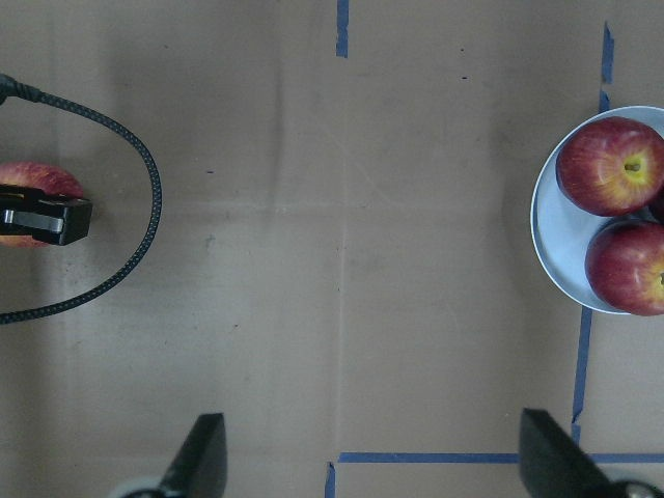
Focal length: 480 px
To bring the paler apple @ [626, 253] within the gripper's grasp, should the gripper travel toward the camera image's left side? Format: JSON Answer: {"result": "no"}
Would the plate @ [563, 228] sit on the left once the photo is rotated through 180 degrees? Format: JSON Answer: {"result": "yes"}
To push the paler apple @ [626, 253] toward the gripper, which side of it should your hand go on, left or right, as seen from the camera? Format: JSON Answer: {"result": "right"}
